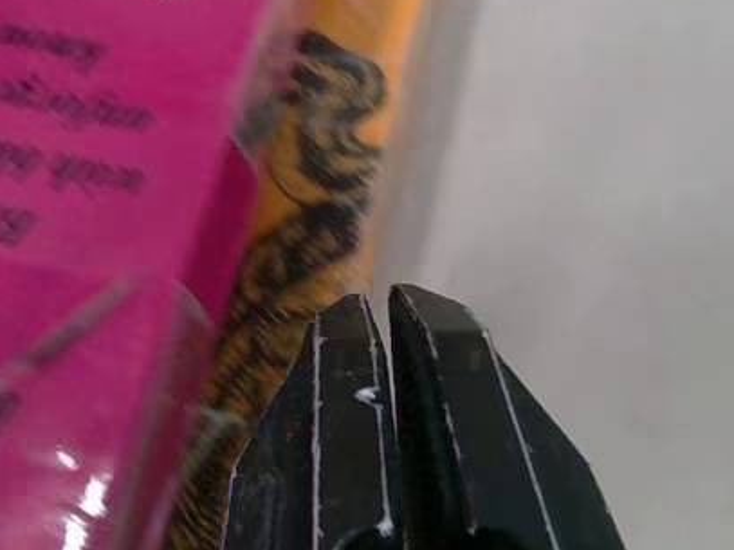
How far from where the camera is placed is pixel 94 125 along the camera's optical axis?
8.6 cm

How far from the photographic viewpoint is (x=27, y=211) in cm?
8.2

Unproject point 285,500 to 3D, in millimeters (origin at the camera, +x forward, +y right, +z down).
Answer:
(62, -7, 19)

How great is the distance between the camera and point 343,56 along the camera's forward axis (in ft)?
0.410

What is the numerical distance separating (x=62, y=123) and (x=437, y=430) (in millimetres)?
59

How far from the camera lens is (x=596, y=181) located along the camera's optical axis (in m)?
0.145

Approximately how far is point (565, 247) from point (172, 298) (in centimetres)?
8.4

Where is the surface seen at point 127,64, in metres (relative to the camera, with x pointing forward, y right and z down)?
(0.089, -0.031, -0.028)

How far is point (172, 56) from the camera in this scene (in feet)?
0.298

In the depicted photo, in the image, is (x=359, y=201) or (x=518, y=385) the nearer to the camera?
(x=518, y=385)

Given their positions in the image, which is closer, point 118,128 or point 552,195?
point 118,128

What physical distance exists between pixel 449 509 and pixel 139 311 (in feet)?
0.140

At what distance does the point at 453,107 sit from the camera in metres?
0.146

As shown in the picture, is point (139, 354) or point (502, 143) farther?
point (502, 143)

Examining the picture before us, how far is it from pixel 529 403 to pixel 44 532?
0.053 metres

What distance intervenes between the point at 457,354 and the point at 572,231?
0.076m

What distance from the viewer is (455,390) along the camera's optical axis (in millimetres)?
70

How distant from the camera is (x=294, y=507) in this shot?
0.201ft

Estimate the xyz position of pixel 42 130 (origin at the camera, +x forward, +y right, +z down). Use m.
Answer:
(0.085, -0.041, -0.018)

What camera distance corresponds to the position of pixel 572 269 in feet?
0.458

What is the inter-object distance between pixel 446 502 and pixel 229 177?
0.164ft
